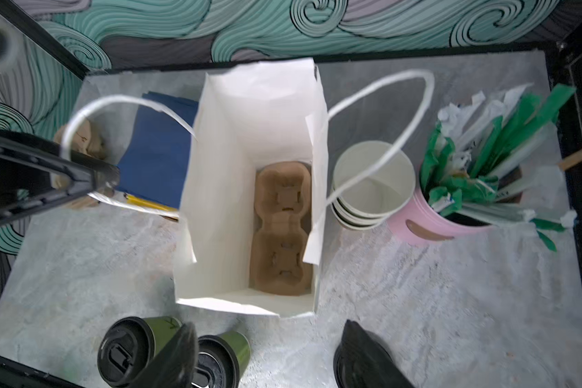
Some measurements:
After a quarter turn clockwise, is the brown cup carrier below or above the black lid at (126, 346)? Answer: Below.
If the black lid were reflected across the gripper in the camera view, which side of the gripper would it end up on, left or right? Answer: Right.
